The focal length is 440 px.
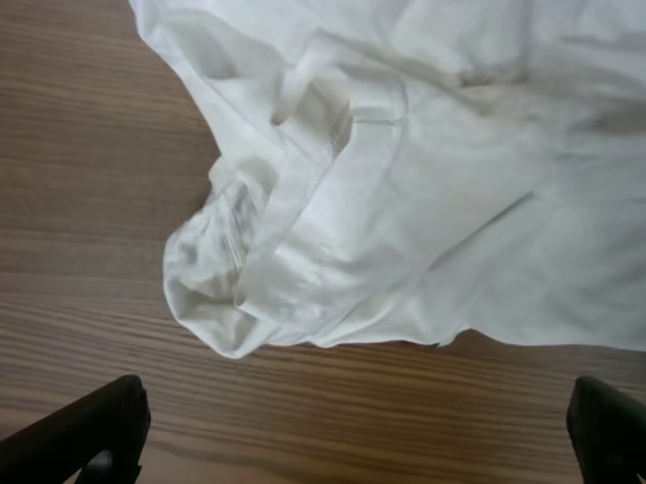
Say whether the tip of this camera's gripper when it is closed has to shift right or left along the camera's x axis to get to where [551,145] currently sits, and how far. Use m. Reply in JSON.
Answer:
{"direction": "right", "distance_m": 0.112}

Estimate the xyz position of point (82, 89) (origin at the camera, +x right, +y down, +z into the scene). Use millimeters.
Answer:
(-119, -76, 226)

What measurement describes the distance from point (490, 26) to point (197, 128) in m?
0.153

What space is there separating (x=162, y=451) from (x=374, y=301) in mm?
215

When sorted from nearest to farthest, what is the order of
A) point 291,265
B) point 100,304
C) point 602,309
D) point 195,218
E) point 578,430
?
point 578,430 → point 291,265 → point 195,218 → point 602,309 → point 100,304

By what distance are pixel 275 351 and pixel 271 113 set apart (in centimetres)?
15.1

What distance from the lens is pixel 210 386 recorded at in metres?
0.301

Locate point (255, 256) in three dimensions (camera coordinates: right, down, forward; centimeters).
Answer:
(-3.1, 0.6, 20.4)

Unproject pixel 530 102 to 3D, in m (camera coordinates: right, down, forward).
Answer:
(0.105, -0.070, 0.211)

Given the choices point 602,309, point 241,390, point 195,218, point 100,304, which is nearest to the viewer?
point 195,218

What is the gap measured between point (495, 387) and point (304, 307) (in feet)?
0.553

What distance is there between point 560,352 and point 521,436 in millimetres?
76

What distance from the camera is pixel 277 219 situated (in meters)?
0.204

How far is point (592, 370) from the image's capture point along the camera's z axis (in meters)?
0.275

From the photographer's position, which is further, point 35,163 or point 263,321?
point 35,163

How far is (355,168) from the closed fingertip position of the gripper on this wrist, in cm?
10.7

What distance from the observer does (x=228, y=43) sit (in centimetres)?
21.1

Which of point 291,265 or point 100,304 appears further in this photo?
point 100,304

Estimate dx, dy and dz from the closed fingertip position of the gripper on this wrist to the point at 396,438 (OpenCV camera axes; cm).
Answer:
(4.6, 10.9, 21.7)

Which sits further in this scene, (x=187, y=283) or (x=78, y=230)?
(x=78, y=230)

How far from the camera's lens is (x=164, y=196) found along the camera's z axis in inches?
9.72

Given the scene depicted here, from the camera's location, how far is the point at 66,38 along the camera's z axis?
217 millimetres

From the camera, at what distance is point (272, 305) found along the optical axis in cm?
19.6

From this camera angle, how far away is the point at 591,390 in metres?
0.082

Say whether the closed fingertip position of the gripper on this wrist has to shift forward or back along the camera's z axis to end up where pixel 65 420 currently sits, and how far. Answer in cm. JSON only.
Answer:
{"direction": "back", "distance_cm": 1.9}

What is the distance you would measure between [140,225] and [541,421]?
295 mm

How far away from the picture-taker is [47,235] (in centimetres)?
26.2
